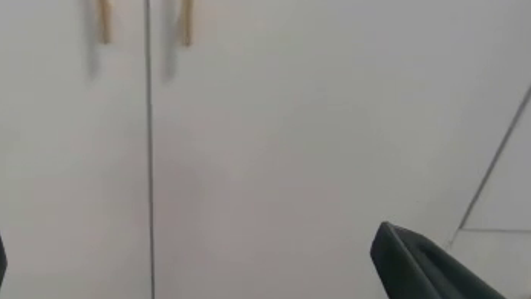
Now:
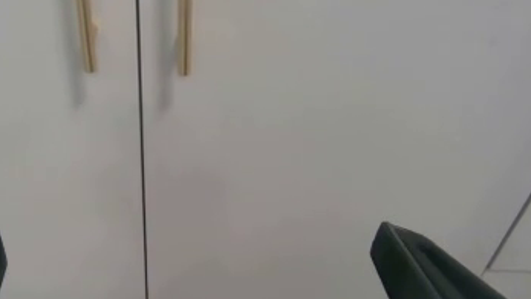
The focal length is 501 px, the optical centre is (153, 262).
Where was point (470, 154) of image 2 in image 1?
[440, 119]
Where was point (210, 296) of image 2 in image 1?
[209, 257]
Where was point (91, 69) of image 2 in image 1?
[105, 41]
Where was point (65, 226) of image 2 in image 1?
[78, 189]
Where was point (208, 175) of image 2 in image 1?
[208, 140]
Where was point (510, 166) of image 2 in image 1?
[475, 130]
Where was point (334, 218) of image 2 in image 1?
[321, 180]
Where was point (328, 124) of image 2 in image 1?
[313, 93]
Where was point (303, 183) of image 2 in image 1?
[292, 147]
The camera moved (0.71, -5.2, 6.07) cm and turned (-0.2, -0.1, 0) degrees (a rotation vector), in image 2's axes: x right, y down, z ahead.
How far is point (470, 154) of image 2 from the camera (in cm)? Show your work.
Same point in image 1: (440, 119)
Lens distortion: small
Corrected for the turn = (440, 119) rotated by (0.2, 0.1, 0) degrees = (441, 117)
Parallax in y = 117 − 154 = -37 px
Pixels from centre = 117 − 262 = -145 px
Depth = (focal length × move down − pixels from centre × move ahead) ÷ parallax = (501 × (-5.2) − (-145) × 6.07) ÷ (-37) = (-2605.2 − (-880.15)) ÷ (-37) = -1725.05 ÷ (-37) = 46.6 cm
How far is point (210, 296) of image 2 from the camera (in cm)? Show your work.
Same point in image 1: (209, 257)
Lens distortion: small
Corrected for the turn = (209, 257) rotated by (0.2, 0.1, 0) degrees = (210, 255)
Parallax in y = 255 − 296 = -41 px
Pixels from centre = 255 − 262 = -7 px
Depth = (focal length × move down − pixels from centre × move ahead) ÷ parallax = (501 × (-5.2) − (-7) × 6.07) ÷ (-41) = (-2605.2 − (-42.49)) ÷ (-41) = -2562.71 ÷ (-41) = 62.5 cm
